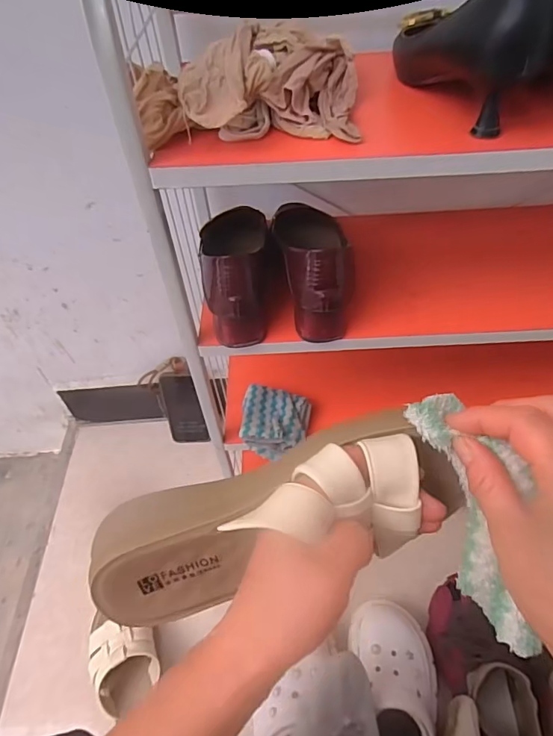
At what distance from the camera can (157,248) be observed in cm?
40.1

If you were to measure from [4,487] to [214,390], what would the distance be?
28.11 inches

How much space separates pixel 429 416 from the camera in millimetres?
262

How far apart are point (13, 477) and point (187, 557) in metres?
0.99

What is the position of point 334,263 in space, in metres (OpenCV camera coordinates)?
(0.054, -0.098, 0.442)

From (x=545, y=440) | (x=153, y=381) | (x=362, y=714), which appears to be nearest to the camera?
(x=545, y=440)

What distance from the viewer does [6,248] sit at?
27.35 inches

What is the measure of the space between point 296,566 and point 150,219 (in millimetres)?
286

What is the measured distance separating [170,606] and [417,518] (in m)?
0.16

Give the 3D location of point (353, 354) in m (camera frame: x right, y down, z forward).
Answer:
(0.126, -0.021, 0.774)

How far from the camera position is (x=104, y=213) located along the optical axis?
2.164ft

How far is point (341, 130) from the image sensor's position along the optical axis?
36.0 cm

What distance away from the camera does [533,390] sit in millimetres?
698

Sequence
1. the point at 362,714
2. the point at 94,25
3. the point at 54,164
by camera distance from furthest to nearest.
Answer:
the point at 54,164 → the point at 362,714 → the point at 94,25

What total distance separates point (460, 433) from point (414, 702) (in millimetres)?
507

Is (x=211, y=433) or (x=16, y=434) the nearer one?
(x=211, y=433)

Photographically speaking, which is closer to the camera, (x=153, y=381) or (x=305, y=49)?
(x=305, y=49)

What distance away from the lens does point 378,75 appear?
1.480 ft

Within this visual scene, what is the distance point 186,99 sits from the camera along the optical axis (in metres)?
0.34

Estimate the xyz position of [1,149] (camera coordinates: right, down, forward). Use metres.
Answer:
(-0.344, -0.274, 0.592)

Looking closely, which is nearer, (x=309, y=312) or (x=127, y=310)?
(x=309, y=312)

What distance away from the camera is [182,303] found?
450mm

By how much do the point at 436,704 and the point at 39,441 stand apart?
0.93m
